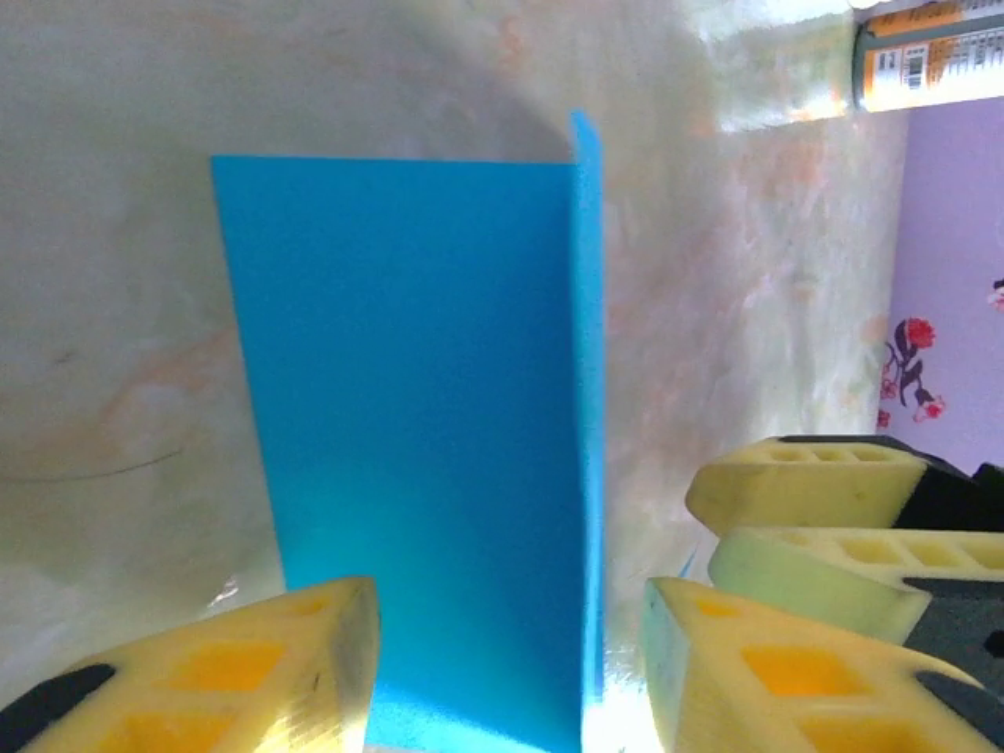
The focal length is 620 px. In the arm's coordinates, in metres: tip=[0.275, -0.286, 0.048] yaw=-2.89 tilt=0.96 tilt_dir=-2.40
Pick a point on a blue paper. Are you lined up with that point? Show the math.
Blue paper: at (424, 377)
Where the gripper would land, going straight down: (452, 548)
Error right in the image ≈ -0.007 m
Error up in the image ≈ 0.030 m
Image right, in the arm's axes = (cos(yaw), sin(yaw)) = (cos(-2.89), sin(-2.89)) = (-0.969, -0.249)
Image up, in the arm's axes = (-sin(yaw), cos(yaw)) = (0.249, -0.969)
Move = error right × image right + error up × image up = -0.007 × (-0.969, -0.249) + 0.030 × (0.249, -0.969) = (0.014, -0.027) m
Goal = tip + move = (0.275, -0.286) + (0.014, -0.027) = (0.289, -0.313) m
Distance to move = √(0.014² + (-0.027)²) = 0.030 m
Lined up (within 0.02 m)? 0.030 ≥ 0.02, so no
